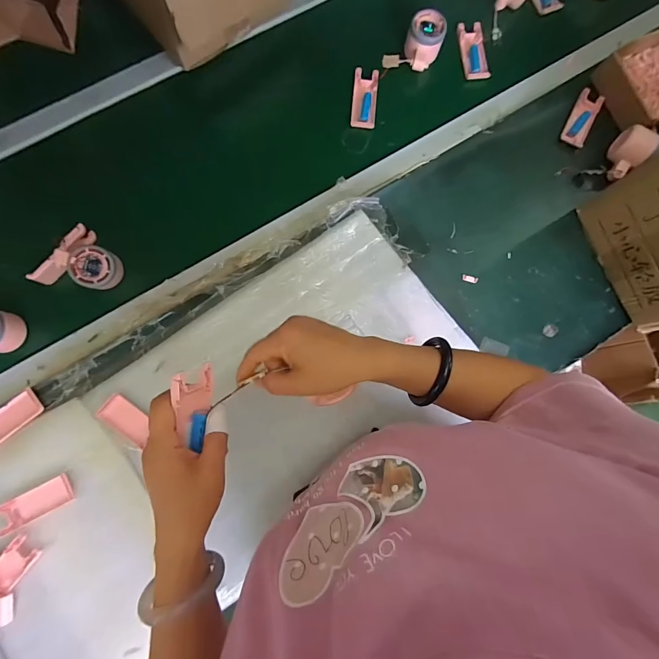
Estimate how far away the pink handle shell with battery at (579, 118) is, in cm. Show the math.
Edges: (590, 88), (564, 143)
Real size: about 10.4 cm
Size in pixels = sqrt((590 - 564)^2 + (143 - 88)^2) = 61 px
Focal length: about 360 px
Depth = focal length * real size / size in pixels = 360 * 10.4 / 61 = 61.4 cm
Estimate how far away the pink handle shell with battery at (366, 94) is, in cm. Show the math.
Edges: (361, 68), (355, 128)
Real size: about 10.1 cm
Size in pixels = sqrt((361 - 355)^2 + (128 - 68)^2) = 60 px
Depth = focal length * real size / size in pixels = 360 * 10.1 / 60 = 60.6 cm
